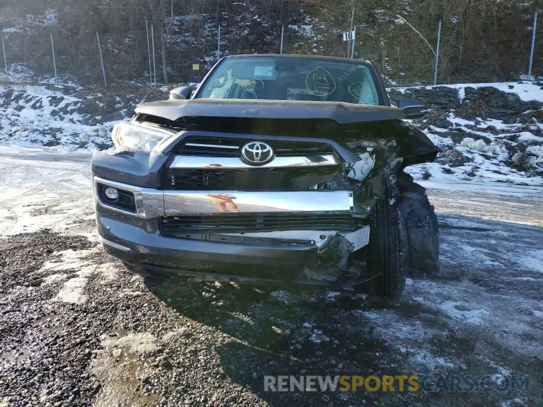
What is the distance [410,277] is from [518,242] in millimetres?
1741

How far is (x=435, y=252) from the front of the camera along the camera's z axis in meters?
2.86

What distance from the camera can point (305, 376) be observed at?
187cm

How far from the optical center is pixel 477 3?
629 inches

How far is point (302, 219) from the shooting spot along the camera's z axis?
213 cm

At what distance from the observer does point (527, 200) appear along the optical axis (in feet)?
20.5

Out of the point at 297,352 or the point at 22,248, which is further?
the point at 22,248

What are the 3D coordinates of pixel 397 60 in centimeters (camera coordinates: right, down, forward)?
(525, -598, 1688)

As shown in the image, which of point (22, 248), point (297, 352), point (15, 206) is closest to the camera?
point (297, 352)

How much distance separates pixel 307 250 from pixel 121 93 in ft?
51.9

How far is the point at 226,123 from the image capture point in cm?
221

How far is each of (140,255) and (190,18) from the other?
24.7 meters

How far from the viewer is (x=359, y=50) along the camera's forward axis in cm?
1841

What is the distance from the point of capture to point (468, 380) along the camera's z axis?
1.87m

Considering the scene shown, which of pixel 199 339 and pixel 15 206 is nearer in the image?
pixel 199 339

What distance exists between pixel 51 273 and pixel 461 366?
2.72 metres

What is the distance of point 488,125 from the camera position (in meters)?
10.9

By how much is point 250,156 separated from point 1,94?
58.7ft

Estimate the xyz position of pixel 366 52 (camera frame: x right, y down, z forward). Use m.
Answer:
(4.28, -6.83, 18.25)

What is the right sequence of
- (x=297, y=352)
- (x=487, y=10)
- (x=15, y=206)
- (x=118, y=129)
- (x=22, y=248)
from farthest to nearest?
(x=487, y=10) > (x=15, y=206) > (x=22, y=248) > (x=118, y=129) > (x=297, y=352)

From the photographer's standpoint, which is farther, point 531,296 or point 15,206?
point 15,206

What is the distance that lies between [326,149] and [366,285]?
963 mm

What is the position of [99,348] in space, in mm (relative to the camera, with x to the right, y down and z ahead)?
(-870, 734, 2049)
